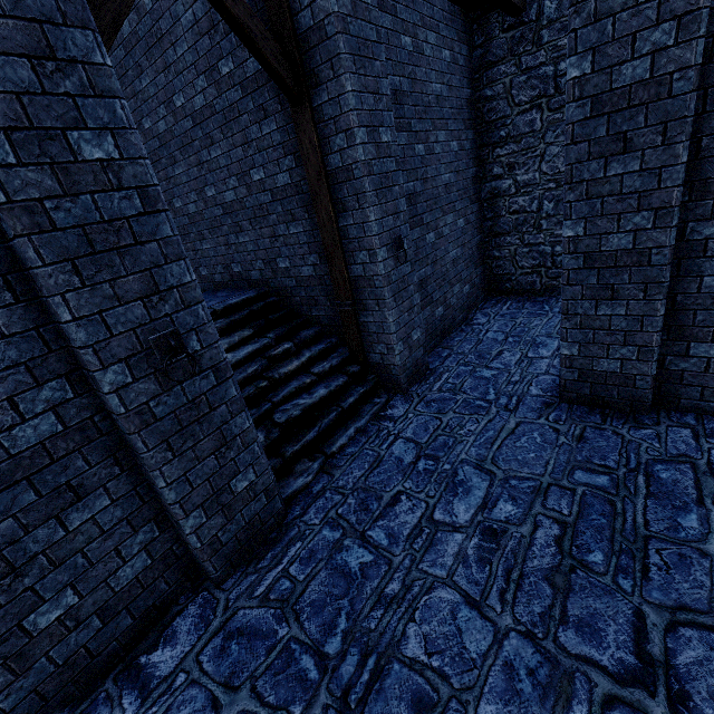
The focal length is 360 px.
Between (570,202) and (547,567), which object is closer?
(547,567)

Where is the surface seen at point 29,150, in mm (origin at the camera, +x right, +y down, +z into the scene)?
(-1985, -1254, 2164)

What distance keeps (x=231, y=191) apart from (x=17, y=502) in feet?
18.9

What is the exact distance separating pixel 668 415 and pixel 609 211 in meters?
2.59

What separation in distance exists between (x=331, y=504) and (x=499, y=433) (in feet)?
7.67

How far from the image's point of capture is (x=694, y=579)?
2.75m

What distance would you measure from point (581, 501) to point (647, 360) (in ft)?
6.25

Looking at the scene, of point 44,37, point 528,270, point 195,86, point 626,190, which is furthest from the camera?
point 528,270

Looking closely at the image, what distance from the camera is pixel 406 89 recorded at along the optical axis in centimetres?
575

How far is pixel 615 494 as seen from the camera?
3.54 metres

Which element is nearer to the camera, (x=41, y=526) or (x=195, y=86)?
(x=41, y=526)

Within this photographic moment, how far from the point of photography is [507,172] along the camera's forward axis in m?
8.12

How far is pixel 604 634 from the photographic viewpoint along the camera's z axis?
101 inches

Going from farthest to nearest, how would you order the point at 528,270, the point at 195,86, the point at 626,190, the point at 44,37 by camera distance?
1. the point at 528,270
2. the point at 195,86
3. the point at 626,190
4. the point at 44,37

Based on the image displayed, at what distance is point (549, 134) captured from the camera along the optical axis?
24.2ft

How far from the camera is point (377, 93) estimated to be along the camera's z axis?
4.71m

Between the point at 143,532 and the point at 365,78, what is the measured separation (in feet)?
18.4

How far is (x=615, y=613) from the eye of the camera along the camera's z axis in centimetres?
266

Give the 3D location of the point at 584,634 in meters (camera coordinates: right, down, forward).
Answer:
(1.64, 2.01, 2.59)

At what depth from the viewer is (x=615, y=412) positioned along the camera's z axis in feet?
15.1

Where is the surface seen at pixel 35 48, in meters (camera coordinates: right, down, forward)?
(-1.93, -1.85, 2.14)

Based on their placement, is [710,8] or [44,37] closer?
[44,37]

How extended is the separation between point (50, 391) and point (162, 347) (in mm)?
783
